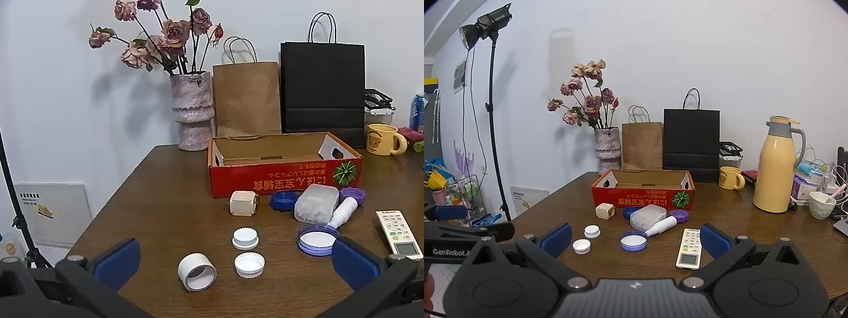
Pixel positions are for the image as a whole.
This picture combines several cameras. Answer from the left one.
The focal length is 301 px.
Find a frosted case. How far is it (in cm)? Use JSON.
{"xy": [316, 204], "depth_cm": 50.3}
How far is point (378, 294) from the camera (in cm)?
6.8
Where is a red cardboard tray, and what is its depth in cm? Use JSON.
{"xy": [285, 174], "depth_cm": 61.3}
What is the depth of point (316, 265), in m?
0.408
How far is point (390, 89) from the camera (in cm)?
96.1
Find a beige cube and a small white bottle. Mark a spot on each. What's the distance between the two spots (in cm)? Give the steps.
Beige cube: pixel (243, 204), depth ~ 54.2 cm
Small white bottle: pixel (343, 211), depth ~ 49.7 cm
Difference in the image plane ~ 17.5 cm
Depth difference = 54.2 - 49.7 = 4.5 cm
Total distance = sqrt(difference in the image plane**2 + depth difference**2) = sqrt(17.5**2 + 4.5**2) = 18.1 cm
